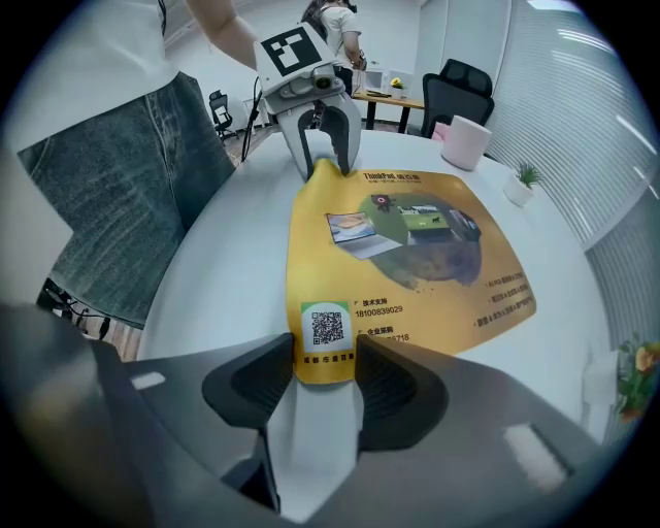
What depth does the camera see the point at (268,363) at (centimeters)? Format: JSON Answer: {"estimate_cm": 6.9}
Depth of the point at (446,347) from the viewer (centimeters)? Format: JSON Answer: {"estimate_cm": 9.6}
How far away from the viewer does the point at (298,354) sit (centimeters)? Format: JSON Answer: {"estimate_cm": 10.3}
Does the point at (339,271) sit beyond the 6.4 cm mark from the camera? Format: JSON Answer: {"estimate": true}
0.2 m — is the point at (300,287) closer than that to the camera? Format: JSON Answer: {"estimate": true}
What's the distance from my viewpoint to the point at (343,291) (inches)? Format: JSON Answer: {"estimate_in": 4.9}
